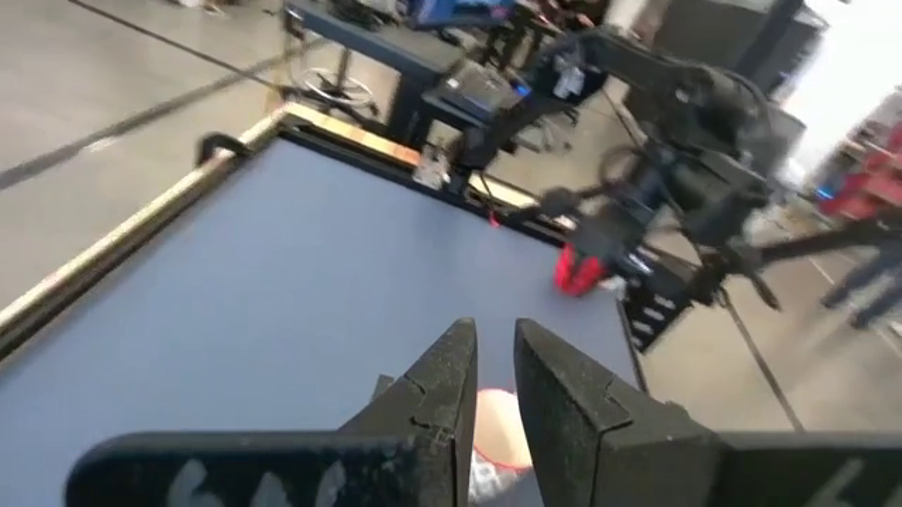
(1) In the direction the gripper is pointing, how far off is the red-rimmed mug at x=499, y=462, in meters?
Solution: 0.219 m from the fingertips.
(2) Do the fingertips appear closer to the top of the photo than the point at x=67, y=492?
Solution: Yes.
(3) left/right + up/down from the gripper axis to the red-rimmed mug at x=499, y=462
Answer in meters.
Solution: To center the red-rimmed mug at x=499, y=462 on the tool axis, the gripper moves 0.028 m right and 0.251 m down.
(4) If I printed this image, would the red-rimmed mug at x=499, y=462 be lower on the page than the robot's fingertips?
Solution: Yes.
